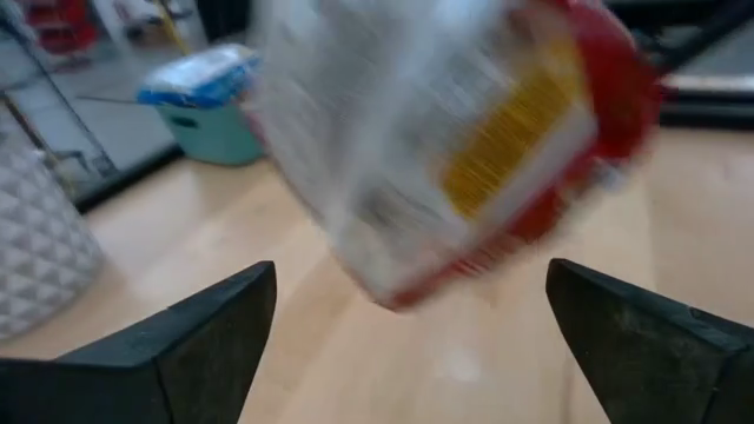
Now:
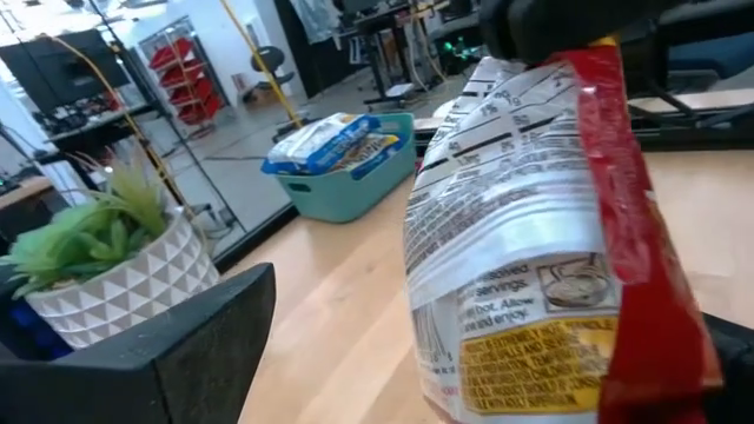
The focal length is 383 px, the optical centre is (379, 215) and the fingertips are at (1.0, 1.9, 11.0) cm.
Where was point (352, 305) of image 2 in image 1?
[239, 247]
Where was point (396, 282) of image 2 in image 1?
[288, 222]
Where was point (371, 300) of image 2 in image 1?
[259, 241]
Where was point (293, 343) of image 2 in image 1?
[168, 288]
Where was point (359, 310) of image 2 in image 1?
[246, 251]
